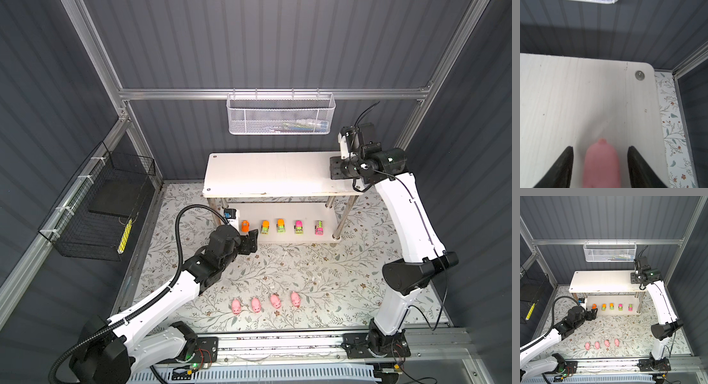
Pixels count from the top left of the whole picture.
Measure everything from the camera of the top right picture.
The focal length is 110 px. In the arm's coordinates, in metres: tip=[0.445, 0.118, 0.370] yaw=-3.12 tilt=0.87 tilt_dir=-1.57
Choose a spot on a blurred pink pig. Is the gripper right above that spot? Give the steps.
Blurred pink pig: pixel (601, 162)
Where the gripper would land: (599, 151)
Offset right in the picture ≈ 0.001 m
Offset up in the picture ≈ -0.006 m
Picture right, in the arm's axes = (cos(yaw), sin(yaw)) = (cos(-3.12), sin(-3.12)) = (-1.000, -0.022)
Picture up, in the arm's axes = (-sin(yaw), cos(yaw)) = (0.022, -1.000)
Move = offset right × picture right + offset up × picture up = 0.001 × (-1.000, -0.022) + (-0.006) × (0.022, -1.000) = (-0.001, 0.006) m
New position = tip + move = (0.445, 0.118) + (-0.001, 0.006) = (0.444, 0.124) m
Distance to move = √((-0.001)² + 0.006²) = 0.006 m
Lined up (within 0.02 m)? 0.006 < 0.02, so yes
